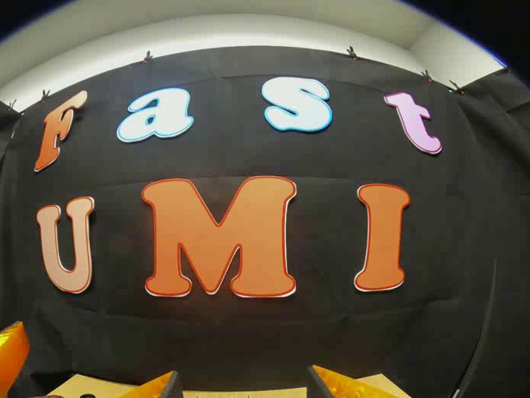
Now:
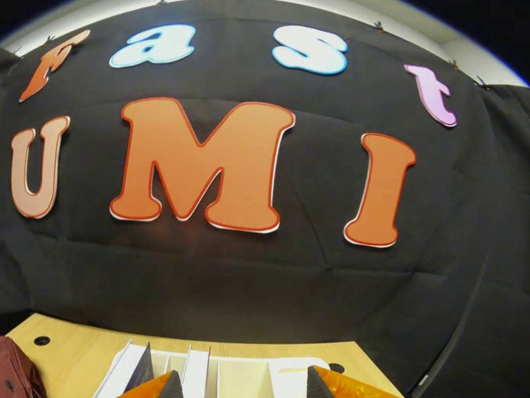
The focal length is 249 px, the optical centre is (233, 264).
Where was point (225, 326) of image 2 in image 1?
[259, 377]
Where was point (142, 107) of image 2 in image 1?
[160, 190]
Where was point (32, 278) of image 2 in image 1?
[73, 344]
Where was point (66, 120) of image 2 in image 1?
[90, 201]
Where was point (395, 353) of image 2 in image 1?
[422, 378]
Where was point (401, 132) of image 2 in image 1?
[391, 174]
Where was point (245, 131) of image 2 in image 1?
[254, 207]
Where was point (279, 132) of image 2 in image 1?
[284, 203]
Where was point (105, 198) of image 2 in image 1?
[139, 276]
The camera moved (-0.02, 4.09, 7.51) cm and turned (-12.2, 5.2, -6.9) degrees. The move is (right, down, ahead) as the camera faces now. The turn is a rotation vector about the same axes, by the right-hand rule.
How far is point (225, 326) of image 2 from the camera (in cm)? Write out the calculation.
Same point in image 1: (259, 377)
Lens distortion: too large to triangulate
Depth ~ 65.6 cm
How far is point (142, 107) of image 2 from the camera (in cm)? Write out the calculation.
Same point in image 1: (160, 190)
Lens distortion: too large to triangulate
Depth ~ 38.4 cm
